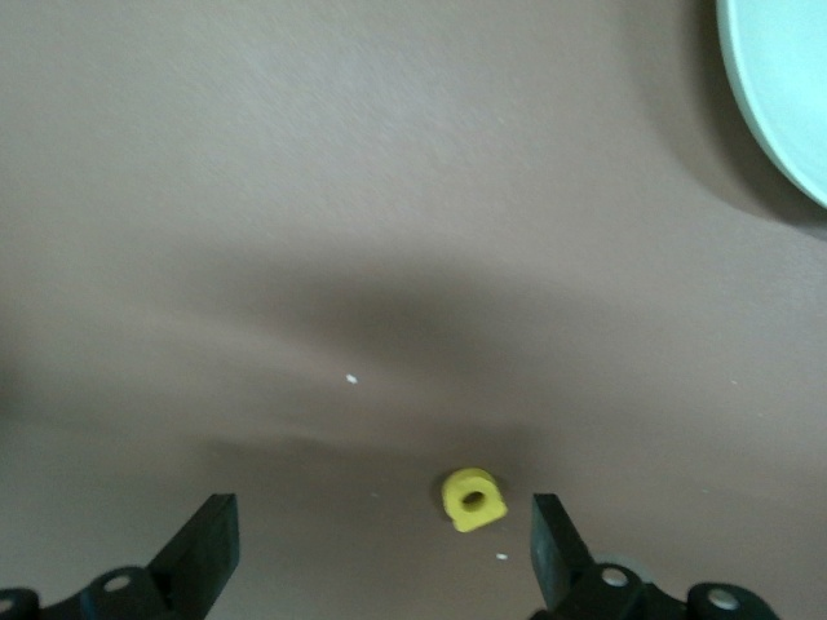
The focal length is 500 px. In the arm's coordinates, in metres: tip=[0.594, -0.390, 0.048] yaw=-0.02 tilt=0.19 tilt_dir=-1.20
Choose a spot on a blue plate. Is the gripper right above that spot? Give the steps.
Blue plate: at (773, 39)
Where the gripper would land: (384, 427)
Offset right in the picture ≈ 0.145 m
Offset up in the picture ≈ 0.150 m
Picture right, in the arm's axes = (cos(yaw), sin(yaw)) = (cos(-0.02), sin(-0.02)) = (1.000, -0.020)
Picture up, in the arm's axes = (-sin(yaw), cos(yaw)) = (0.020, 1.000)
Move = offset right × picture right + offset up × picture up = 0.145 × (1.000, -0.020) + 0.150 × (0.020, 1.000) = (0.148, 0.147) m
Goal = tip + move = (0.594, -0.390) + (0.148, 0.147) = (0.742, -0.243) m
Distance to move = √(0.148² + 0.147²) = 0.209 m
Lined up (within 0.02 m)? 0.209 ≥ 0.02, so no
